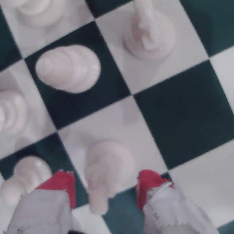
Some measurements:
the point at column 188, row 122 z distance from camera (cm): 14.1
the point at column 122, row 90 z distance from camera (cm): 14.3
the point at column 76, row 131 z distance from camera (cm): 14.7
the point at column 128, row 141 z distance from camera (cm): 14.5
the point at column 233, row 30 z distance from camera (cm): 13.5
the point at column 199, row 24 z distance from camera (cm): 13.6
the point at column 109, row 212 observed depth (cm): 14.9
